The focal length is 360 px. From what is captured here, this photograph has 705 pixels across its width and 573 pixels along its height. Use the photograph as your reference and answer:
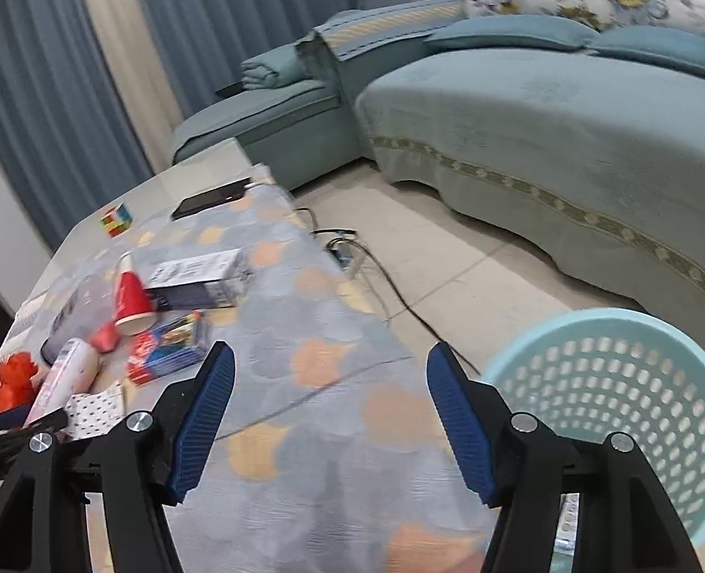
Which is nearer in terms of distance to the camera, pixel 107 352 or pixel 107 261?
pixel 107 352

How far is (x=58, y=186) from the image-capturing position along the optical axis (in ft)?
5.773

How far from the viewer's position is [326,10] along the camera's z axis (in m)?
2.002

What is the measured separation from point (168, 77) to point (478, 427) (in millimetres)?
2507

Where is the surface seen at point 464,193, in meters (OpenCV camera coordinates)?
(0.318, -0.258, 0.969)

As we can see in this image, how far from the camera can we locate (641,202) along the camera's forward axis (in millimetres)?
475

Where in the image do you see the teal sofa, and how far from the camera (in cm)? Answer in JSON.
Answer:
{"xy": [570, 127], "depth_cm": 53.3}

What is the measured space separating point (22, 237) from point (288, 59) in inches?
73.06

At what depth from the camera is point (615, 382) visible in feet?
1.078

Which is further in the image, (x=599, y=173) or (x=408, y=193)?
(x=408, y=193)

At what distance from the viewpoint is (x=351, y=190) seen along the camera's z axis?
1.430m

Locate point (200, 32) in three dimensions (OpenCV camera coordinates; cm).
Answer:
(-95.8, -160.7, 174.3)

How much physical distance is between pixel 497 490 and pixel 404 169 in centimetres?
123.2

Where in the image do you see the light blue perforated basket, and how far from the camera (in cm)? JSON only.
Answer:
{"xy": [623, 403], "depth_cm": 33.1}

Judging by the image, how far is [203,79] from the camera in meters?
1.921

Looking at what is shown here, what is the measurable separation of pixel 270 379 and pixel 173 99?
2333mm

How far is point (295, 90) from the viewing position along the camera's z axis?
4.301 feet

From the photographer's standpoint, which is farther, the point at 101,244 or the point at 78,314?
the point at 101,244

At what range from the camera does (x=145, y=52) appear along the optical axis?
1.664m
